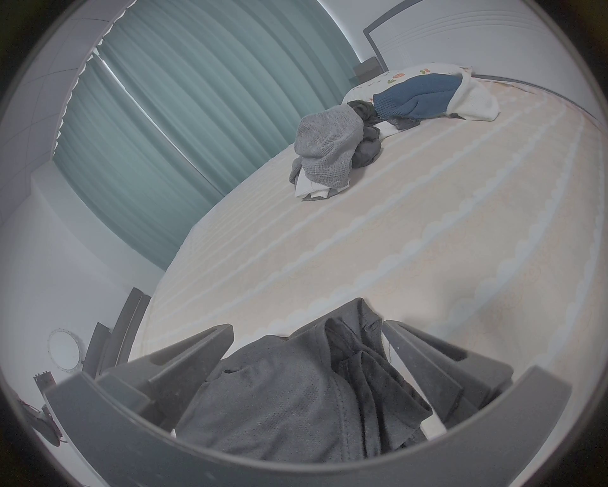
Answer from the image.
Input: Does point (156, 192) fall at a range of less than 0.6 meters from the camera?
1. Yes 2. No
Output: 2
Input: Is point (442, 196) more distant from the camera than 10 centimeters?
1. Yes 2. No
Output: 1
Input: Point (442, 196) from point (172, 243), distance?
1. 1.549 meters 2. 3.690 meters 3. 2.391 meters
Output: 3
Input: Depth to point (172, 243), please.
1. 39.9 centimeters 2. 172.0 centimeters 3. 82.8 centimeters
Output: 2
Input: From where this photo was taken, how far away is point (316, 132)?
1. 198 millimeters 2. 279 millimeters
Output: 2
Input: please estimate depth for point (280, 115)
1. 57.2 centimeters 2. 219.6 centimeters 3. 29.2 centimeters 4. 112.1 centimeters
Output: 4
